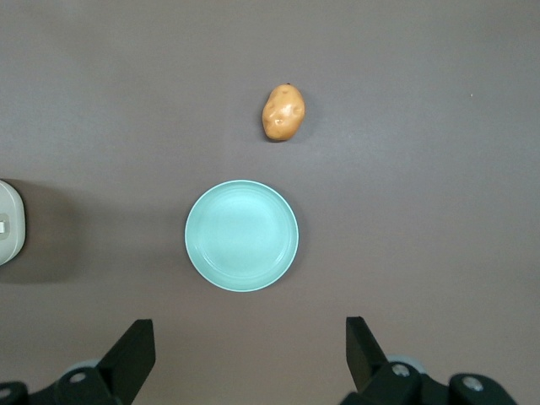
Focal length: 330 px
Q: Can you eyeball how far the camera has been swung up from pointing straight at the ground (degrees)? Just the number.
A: 5
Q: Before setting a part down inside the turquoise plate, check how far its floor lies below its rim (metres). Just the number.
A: 0.014
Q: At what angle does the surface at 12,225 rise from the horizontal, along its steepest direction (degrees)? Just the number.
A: 89
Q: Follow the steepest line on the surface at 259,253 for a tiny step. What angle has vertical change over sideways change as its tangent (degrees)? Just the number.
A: 1
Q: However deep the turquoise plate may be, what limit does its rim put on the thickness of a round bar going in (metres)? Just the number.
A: 0.185
